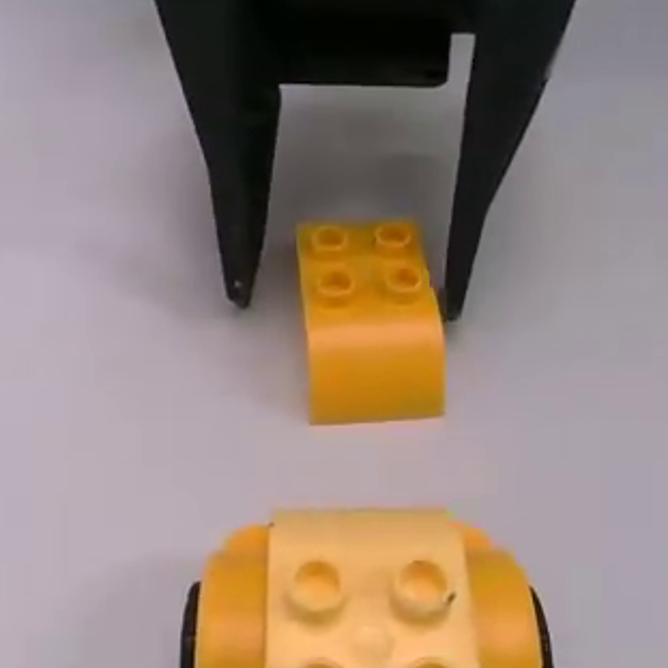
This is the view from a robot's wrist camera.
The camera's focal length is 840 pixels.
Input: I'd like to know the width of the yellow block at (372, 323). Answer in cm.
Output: ~3.1 cm
